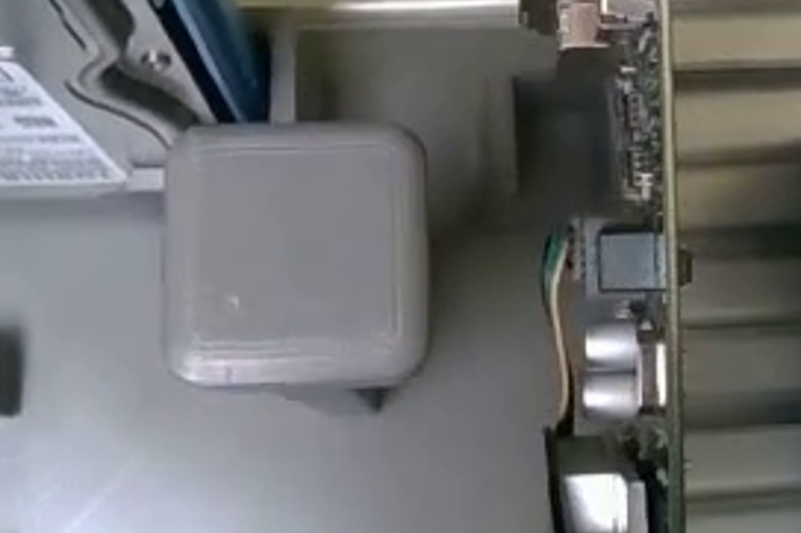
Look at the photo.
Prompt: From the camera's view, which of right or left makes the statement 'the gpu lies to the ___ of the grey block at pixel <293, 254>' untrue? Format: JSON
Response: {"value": "left"}

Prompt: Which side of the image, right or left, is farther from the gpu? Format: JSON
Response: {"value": "left"}

